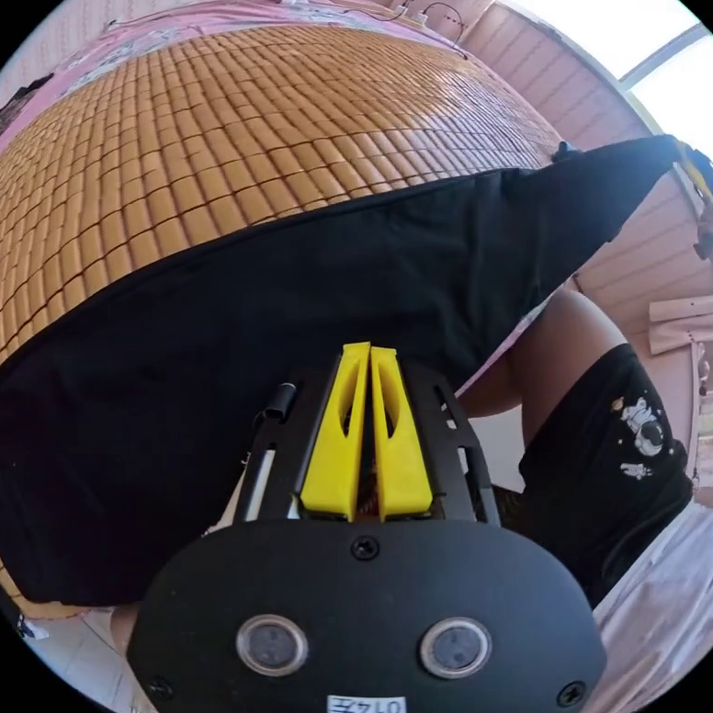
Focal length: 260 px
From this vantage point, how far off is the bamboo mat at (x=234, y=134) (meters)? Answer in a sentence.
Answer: It's about 0.189 m away.
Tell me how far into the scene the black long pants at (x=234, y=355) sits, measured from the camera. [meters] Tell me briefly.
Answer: 0.156 m from the camera.
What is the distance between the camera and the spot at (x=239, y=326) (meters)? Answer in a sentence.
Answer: The depth is 0.157 m.
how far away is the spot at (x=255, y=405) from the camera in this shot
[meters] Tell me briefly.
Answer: 0.157 m, roughly.
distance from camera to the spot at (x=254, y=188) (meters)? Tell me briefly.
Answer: 0.182 m, roughly.
